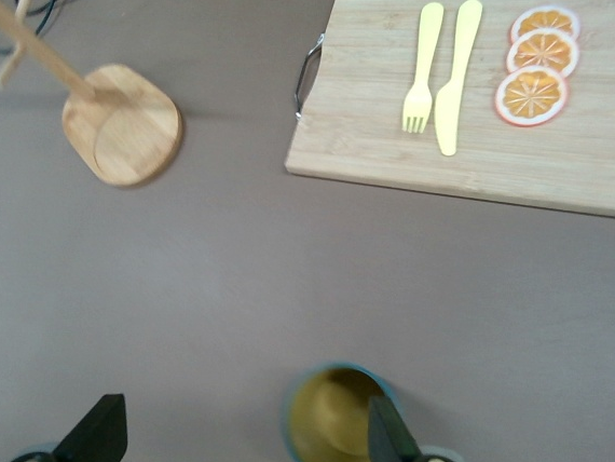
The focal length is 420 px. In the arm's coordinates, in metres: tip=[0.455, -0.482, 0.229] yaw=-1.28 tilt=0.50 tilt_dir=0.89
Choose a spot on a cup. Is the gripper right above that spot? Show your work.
Cup: at (326, 404)
Where the gripper would land: (338, 406)
Error right in the picture ≈ -0.011 m
Error up in the picture ≈ 0.002 m
Picture right, in the arm's axes = (cos(yaw), sin(yaw)) = (cos(-1.28), sin(-1.28)) = (0.287, -0.958)
Picture up, in the arm's axes = (-sin(yaw), cos(yaw)) = (0.958, 0.287)
Move = error right × picture right + error up × picture up = -0.011 × (0.287, -0.958) + 0.002 × (0.958, 0.287) = (-0.001, 0.011) m
Goal = tip + move = (0.455, -0.482) + (-0.001, 0.011) = (0.454, -0.471) m
Distance to move = √((-0.001)² + 0.011²) = 0.011 m
Lined up (within 0.02 m)? 0.011 < 0.02, so yes
